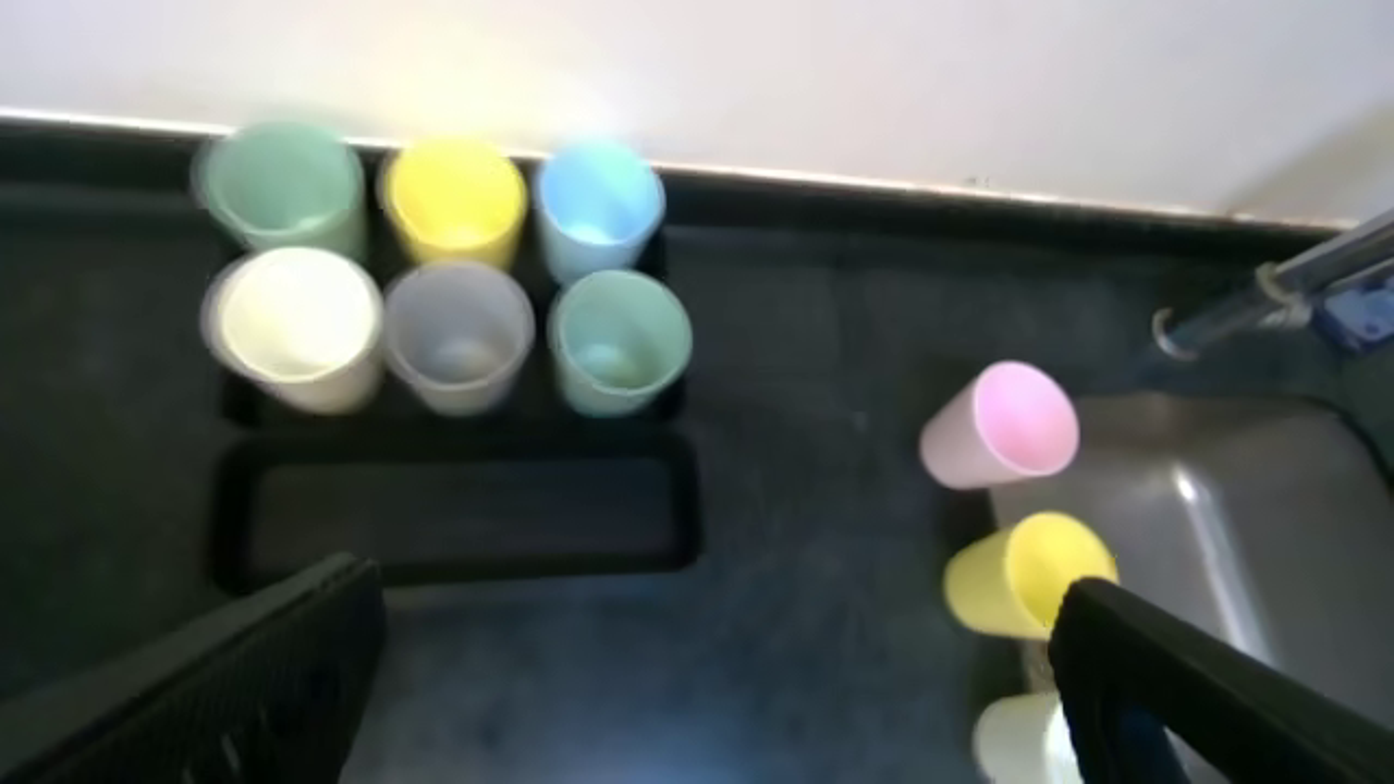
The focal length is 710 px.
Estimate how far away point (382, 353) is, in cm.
38.2
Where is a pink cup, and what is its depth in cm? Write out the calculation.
Pixel: (998, 438)
Edge pixels: (986, 369), (1007, 482)
Span in the image = √((1007 − 986)² + (482 − 369)²) = 115 px
Actual span ≈ 7.5 cm
Depth = focal length × actual span / span in the image = 710 × 7.5 / 115 = 46.3 cm
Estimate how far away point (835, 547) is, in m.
0.478
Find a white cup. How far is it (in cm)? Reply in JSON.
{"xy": [292, 303], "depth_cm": 36.8}
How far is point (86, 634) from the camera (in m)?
0.355
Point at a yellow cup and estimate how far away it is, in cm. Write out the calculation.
Pixel: (1013, 569)
Edge pixels: (962, 622), (1094, 534)
Span in the image = √((1094 − 962)² + (622 − 534)²) = 159 px
Actual span ≈ 9.9 cm
Depth = focal length × actual span / span in the image = 710 × 9.9 / 159 = 44.2 cm
